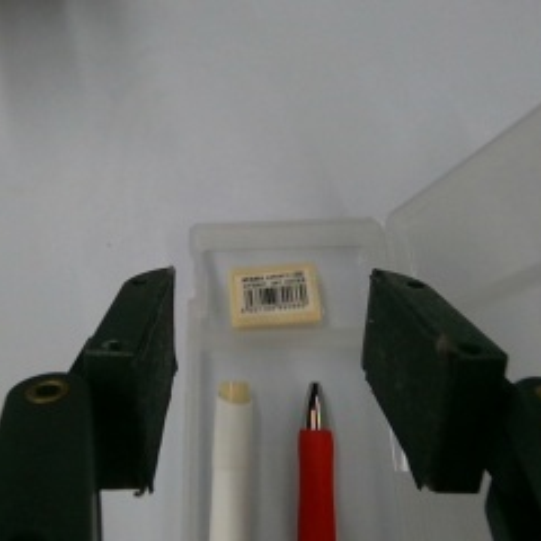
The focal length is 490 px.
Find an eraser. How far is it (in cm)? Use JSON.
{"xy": [276, 296], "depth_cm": 17.6}
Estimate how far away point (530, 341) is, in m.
0.164
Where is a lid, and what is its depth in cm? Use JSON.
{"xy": [535, 237], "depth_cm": 17.6}
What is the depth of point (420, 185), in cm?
20.6
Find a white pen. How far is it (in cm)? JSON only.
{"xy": [233, 467], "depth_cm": 16.7}
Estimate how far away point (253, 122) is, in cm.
22.5
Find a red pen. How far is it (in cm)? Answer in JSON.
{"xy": [314, 474], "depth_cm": 15.6}
